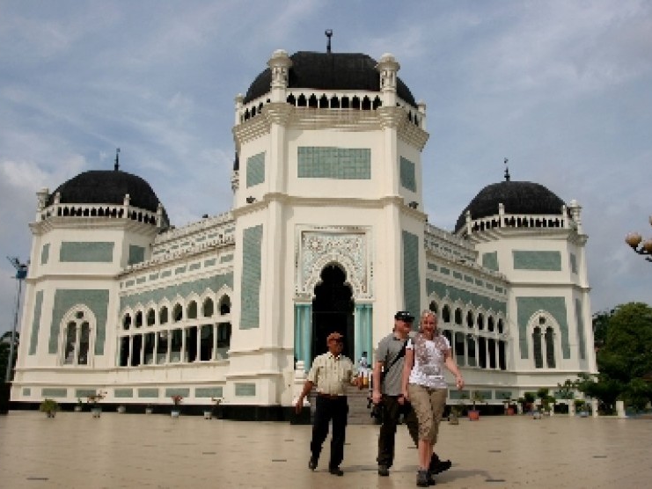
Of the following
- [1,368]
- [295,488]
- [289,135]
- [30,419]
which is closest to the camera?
[295,488]

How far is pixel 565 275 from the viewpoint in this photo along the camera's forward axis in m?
36.6

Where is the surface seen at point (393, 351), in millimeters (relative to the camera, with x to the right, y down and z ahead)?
(863, 1361, 7766)

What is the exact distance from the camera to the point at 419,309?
25647mm

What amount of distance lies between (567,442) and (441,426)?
25.5ft

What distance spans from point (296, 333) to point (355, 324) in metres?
2.37

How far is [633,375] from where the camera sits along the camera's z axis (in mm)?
42896

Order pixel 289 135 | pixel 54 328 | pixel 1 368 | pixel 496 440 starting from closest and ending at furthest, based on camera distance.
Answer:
pixel 496 440
pixel 289 135
pixel 54 328
pixel 1 368

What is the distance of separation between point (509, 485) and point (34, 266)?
120 ft

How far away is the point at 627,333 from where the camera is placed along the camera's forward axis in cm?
5293

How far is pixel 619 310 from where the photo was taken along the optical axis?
55.6m

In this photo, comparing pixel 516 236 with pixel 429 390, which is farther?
pixel 516 236

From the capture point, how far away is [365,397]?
2216 centimetres

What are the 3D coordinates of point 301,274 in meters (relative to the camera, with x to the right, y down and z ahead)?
(-0.98, 1.21, 24.45)

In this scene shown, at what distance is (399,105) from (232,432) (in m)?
16.4

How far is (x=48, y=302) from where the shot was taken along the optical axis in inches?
1387

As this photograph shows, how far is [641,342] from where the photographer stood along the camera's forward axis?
52291 mm

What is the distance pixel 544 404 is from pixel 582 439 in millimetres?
18804

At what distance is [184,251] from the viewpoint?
34.4 metres

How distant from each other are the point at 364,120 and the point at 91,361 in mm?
20865

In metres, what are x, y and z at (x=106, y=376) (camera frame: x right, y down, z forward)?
(-12.21, 7.38, 34.31)

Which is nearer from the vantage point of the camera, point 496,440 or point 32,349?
point 496,440
